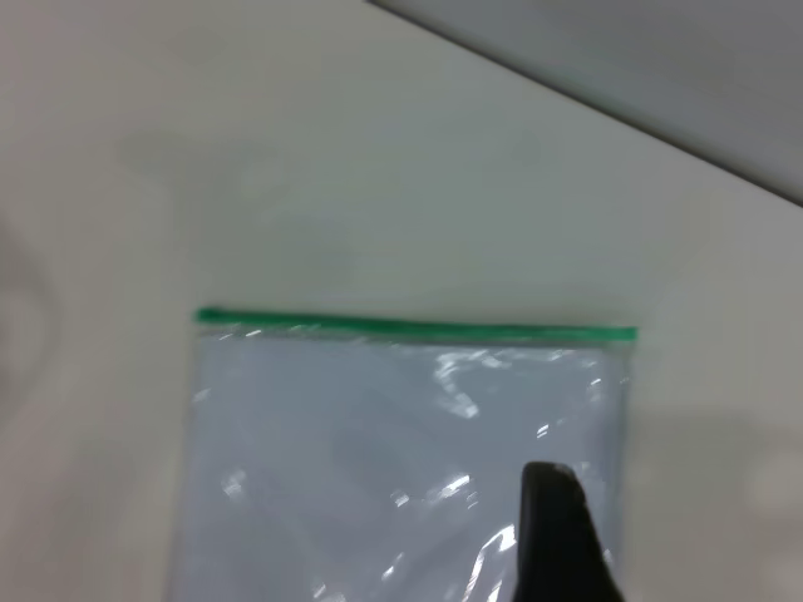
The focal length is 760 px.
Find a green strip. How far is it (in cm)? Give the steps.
Position in the image: (366, 326)
Edge pixels: (195, 317), (634, 338)
Size in pixels = √((634 - 195)² + (338 - 317)²) = 440 px
Actual size ≈ 29.7 cm
Distance = focal length · actual size / size in pixels = 760 · 29.7 / 440 = 51.3 cm
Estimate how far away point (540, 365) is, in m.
0.49
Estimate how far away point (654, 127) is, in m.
0.54
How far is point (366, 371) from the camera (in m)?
0.51
